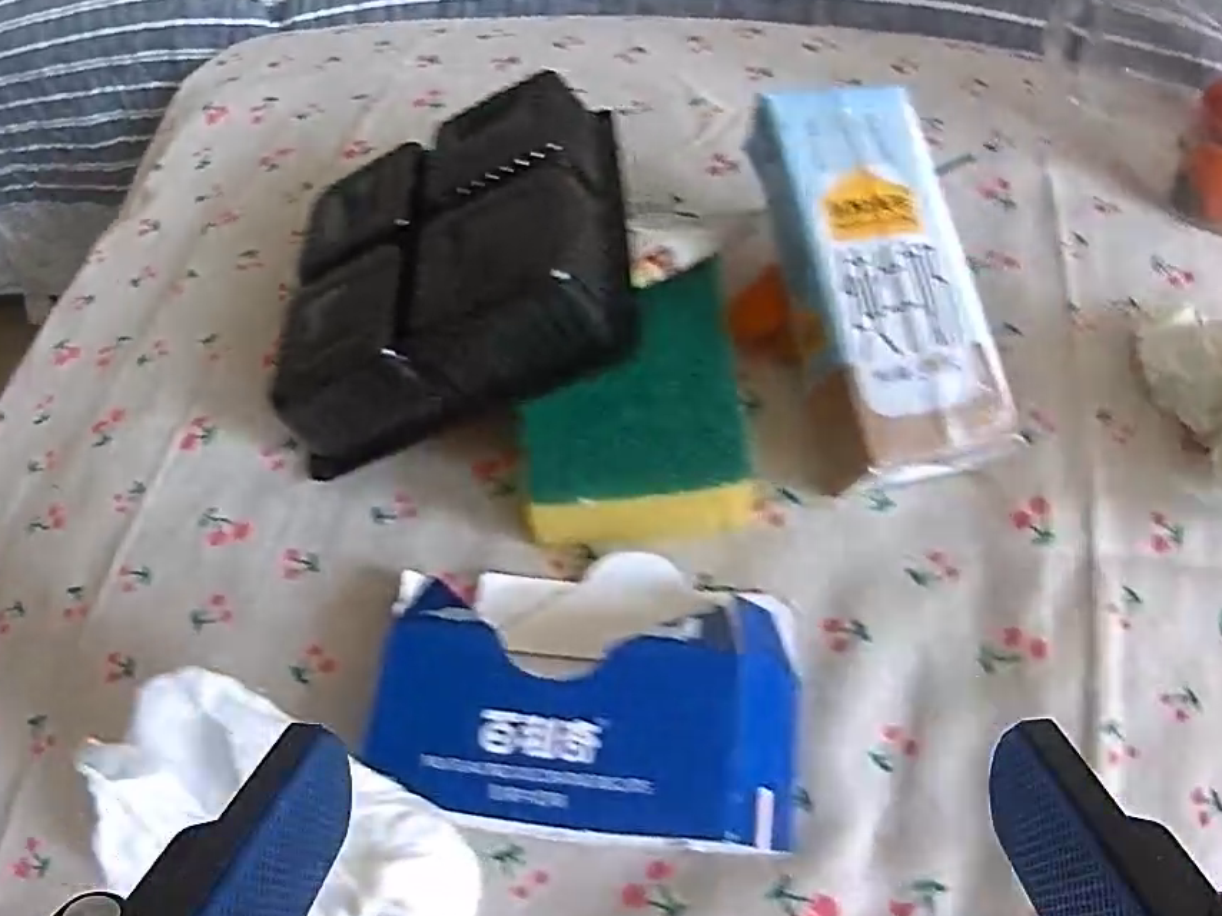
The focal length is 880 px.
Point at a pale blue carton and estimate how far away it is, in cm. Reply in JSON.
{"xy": [875, 275], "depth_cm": 23.0}
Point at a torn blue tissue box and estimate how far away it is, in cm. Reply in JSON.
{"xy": [583, 733], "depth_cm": 20.0}
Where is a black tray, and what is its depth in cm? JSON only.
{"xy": [454, 268], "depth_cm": 22.4}
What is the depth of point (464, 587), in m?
0.240
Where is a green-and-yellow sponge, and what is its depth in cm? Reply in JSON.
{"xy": [640, 418], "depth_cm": 23.4}
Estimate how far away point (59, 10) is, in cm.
41.6
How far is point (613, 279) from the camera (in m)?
0.228
